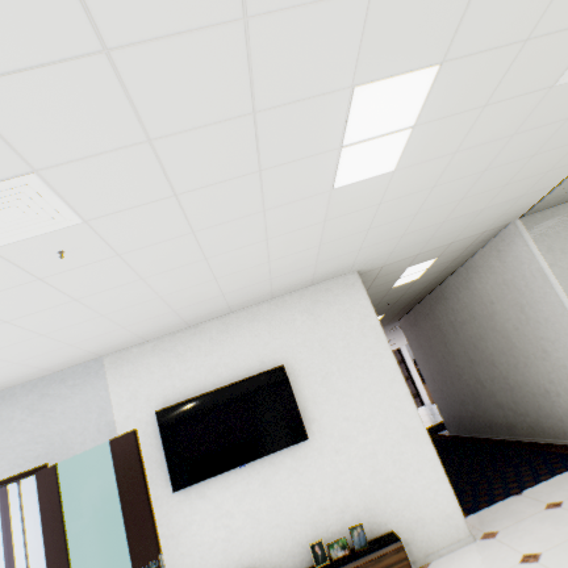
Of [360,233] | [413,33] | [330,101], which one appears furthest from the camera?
[360,233]

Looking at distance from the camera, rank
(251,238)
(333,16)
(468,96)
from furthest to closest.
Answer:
(251,238)
(468,96)
(333,16)

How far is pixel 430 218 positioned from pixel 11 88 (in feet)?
12.3

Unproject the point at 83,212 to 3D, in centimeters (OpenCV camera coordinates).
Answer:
(-105, -39, 223)

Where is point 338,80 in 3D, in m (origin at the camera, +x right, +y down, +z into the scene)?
(0.26, -0.97, 1.91)

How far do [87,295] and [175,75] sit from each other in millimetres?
2119

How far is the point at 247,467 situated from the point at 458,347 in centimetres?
553

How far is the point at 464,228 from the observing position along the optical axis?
5.05 meters

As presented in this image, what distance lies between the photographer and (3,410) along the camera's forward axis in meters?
4.70

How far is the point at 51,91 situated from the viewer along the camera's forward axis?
4.90 feet

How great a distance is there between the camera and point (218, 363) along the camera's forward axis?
15.9 feet

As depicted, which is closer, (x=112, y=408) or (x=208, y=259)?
(x=208, y=259)

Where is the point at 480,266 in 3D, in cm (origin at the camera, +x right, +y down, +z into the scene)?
(317, -31, 664)

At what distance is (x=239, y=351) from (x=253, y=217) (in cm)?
231

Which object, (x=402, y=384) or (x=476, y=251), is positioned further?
(x=476, y=251)

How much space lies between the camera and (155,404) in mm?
4711

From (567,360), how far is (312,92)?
5376 mm

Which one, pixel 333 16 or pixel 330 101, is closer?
pixel 333 16

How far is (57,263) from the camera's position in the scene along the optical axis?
2639 millimetres

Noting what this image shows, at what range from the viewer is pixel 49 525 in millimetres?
4278

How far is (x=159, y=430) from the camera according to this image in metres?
4.56

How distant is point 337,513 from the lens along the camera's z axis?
4397 mm

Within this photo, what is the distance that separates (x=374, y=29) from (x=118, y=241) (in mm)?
1870
